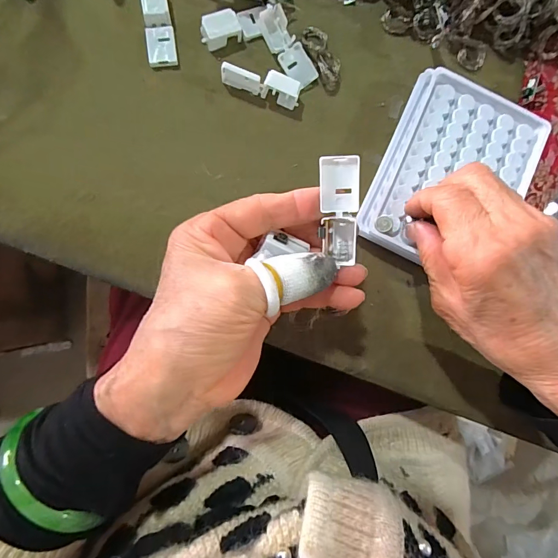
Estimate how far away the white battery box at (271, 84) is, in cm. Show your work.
Endpoints: (220, 66), (299, 97)
Real span ~ 5.9 cm
Span in the image = sqrt((299 - 220)**2 + (97 - 66)**2) = 85 px
Focal length ~ 370 px
Distance from the camera = focal length * real span / span in the image = 370 * 5.9 / 85 = 25.7 cm
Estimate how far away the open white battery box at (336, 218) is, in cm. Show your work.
Endpoints: (339, 155), (339, 267)
Real span ~ 5.7 cm
Span in the image = 267 - 155 = 112 px
Distance from the camera = focal length * real span / span in the image = 370 * 5.7 / 112 = 18.8 cm
